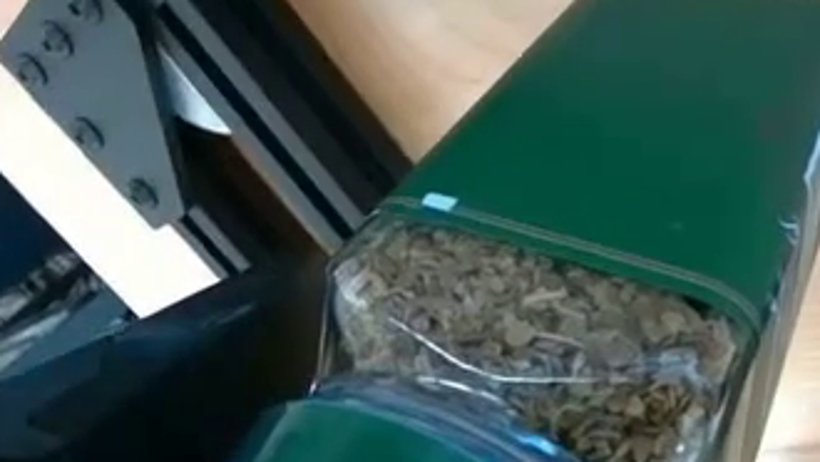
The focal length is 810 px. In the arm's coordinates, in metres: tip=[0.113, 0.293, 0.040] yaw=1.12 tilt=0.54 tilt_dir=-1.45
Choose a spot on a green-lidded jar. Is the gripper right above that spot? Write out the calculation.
Green-lidded jar: at (575, 269)
Spot straight below the gripper: (715, 108)
Offset right in the picture: about 0.004 m
Offset up in the picture: about 0.024 m (as if seen from straight overhead; perspective puts the point's pixel below the landing spot)
Picture right, in the arm's axes = (cos(yaw), sin(yaw)) = (cos(1.12), sin(1.12)) = (0.436, 0.900)
Picture up, in the arm's axes = (-sin(yaw), cos(yaw)) = (-0.900, 0.436)
Move = offset right * picture right + offset up * picture up = 0.004 * (0.436, 0.900) + 0.024 * (-0.900, 0.436) = (-0.020, 0.014) m
Target = tip + move = (0.113, 0.293) + (-0.020, 0.014) = (0.093, 0.307) m
Length of the move = sqrt((-0.020)^2 + 0.014^2) = 0.024 m
Lined up (within 0.02 m)? 0.024 >= 0.02, so no
